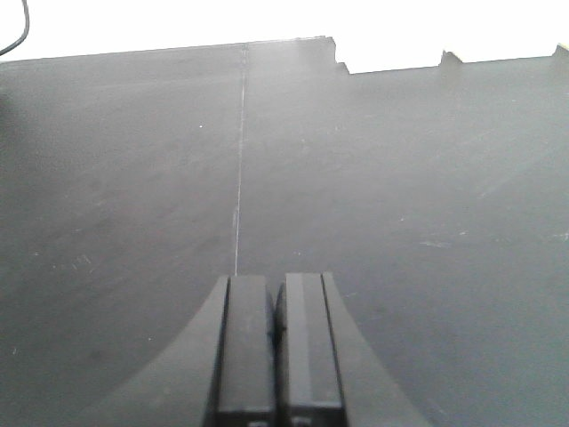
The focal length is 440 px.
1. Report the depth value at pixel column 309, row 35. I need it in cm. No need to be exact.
78
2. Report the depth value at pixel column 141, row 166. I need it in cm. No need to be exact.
45
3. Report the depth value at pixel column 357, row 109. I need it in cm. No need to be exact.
53
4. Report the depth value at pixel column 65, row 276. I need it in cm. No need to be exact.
33
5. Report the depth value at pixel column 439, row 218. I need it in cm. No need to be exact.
35
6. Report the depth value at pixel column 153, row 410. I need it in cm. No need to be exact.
7
